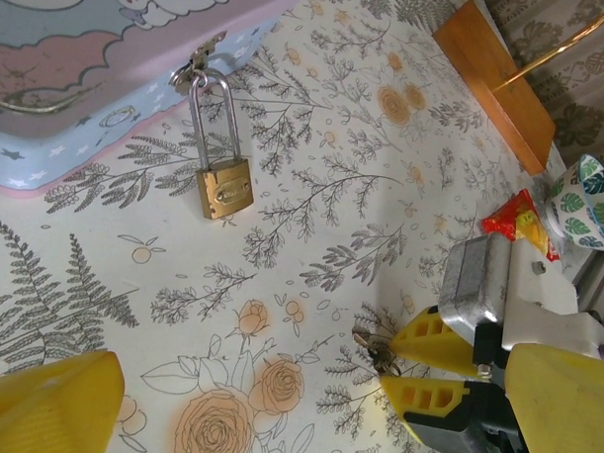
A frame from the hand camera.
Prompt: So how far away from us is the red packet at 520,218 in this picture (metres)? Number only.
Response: 0.381

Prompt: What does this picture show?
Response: A robot's or hand-held gripper's view of a flower-patterned surface with a brass padlock hanging from the latch of a pastel box, and another gripper holding a small metal object.

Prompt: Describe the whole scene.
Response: A pale surface printed with ferns and orange roses fills most of the view, with a pastel pink and blue box at the top left fastened by a padlock. On the right, a gripper with yellow fingers holds something small and metallic, near a red and yellow packet and a white container with green leaves on it. A wooden block with a golden rod sits at the top right, and yellow gripper tips show at the bottom corners.

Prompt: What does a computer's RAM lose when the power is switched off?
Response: The data stored in it

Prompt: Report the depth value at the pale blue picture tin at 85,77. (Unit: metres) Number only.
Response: 0.117

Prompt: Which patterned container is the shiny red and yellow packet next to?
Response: The white one with green leaves

